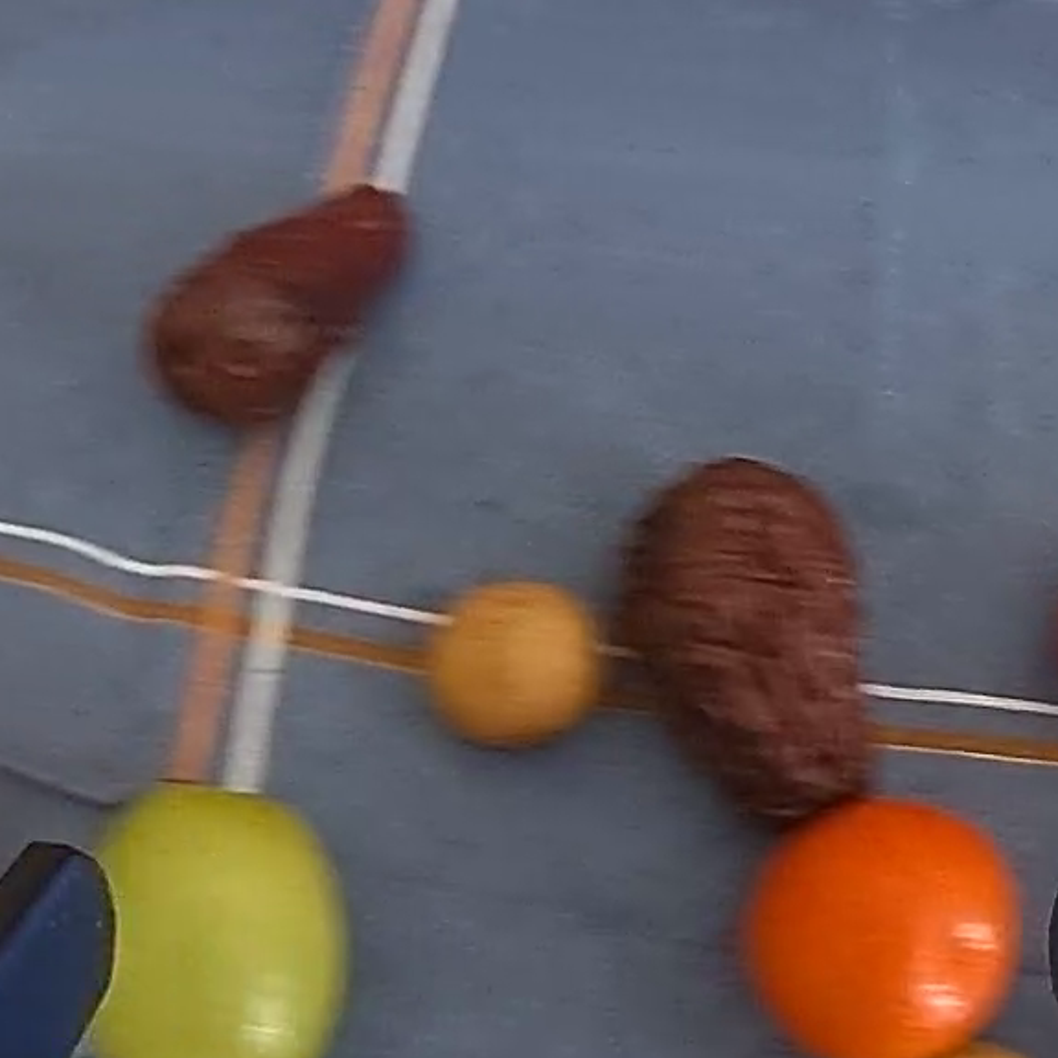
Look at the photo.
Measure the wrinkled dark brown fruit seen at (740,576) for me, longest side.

~54 mm

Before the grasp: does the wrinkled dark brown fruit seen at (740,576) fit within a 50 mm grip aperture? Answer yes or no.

yes

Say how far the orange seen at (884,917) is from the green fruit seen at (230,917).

~88 mm

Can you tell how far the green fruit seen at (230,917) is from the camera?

~140 mm

